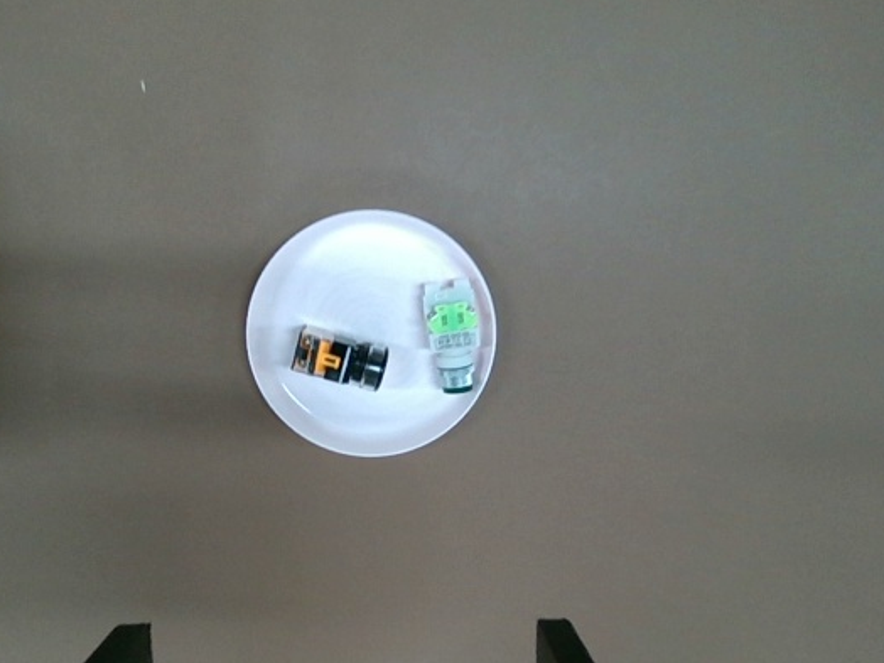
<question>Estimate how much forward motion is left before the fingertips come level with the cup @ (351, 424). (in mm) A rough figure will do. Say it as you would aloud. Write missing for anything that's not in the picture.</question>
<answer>missing</answer>
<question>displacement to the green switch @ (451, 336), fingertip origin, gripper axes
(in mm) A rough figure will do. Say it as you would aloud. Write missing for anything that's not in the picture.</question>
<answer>Sixty millimetres to the right / sixty-six millimetres up / three hundred fifteen millimetres forward</answer>
